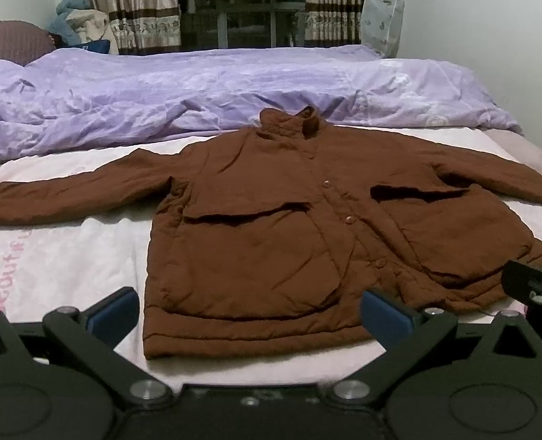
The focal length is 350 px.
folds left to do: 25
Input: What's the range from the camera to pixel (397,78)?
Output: 1031 mm
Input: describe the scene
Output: A brown jacket is spread out on a bed with a white sheet, and a rumpled purple cover lies behind it. Black gripper parts with blue pads show along the bottom edge. Patterned curtains and a window are in the background.
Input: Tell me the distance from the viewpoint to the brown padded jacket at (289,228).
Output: 471 mm
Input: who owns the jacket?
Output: Can't tell who owns it from the photo.
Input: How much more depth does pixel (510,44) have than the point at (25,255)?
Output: 809 mm
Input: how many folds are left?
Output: 25 folds
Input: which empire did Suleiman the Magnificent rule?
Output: He ruled the Ottoman Empire.
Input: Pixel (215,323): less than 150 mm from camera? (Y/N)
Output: N
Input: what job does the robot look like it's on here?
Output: Probably handling or folding the garment laid out on the bed.
